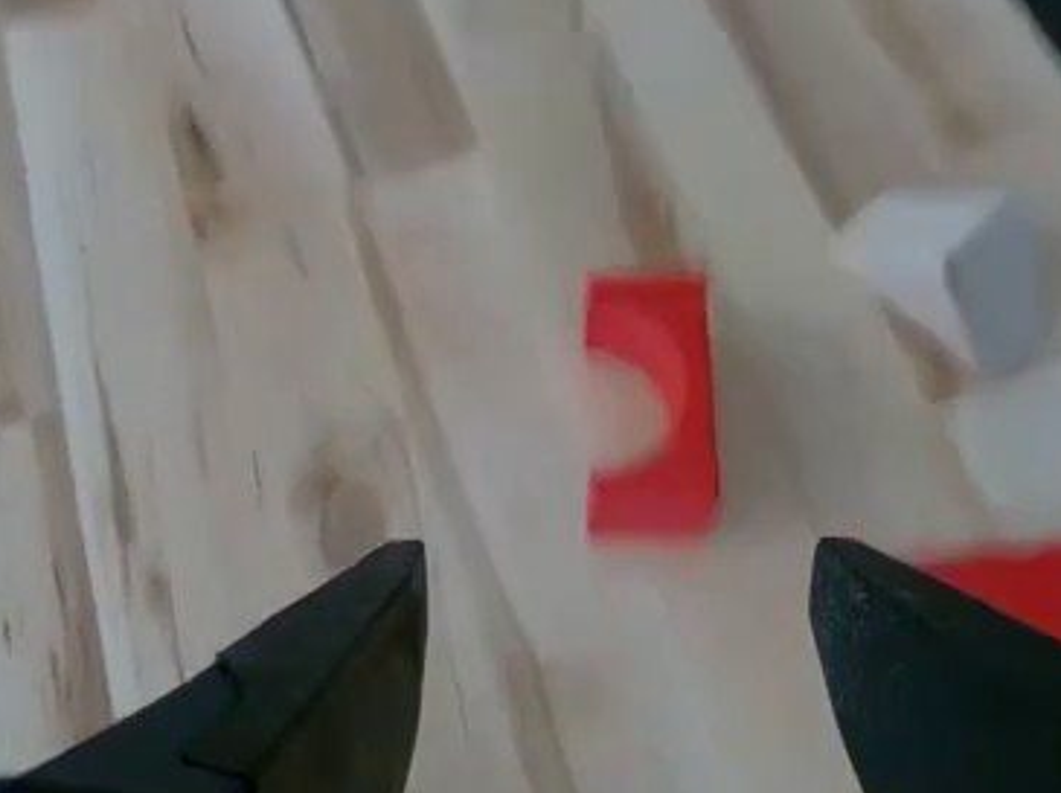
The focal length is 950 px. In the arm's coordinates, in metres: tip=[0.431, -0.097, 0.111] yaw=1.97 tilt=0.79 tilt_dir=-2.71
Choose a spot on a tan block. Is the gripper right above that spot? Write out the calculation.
Tan block: at (949, 271)
Spot straight below the gripper: (609, 727)
Offset right in the image: about 0.087 m
Offset up in the image: about 0.106 m
Image right, in the arm's axes = (cos(yaw), sin(yaw)) = (cos(1.97), sin(1.97)) = (-0.389, 0.921)
Image up, in the arm's axes = (-sin(yaw), cos(yaw)) = (-0.921, -0.389)
Move = offset right * image right + offset up * image up = 0.087 * (-0.389, 0.921) + 0.106 * (-0.921, -0.389) = (-0.131, 0.039) m
Target = tip + move = (0.431, -0.097) + (-0.131, 0.039) = (0.300, -0.058) m
Length of the move = sqrt((-0.131)^2 + 0.039^2) = 0.137 m
Lined up (within 0.02 m)? 0.137 >= 0.02, so no
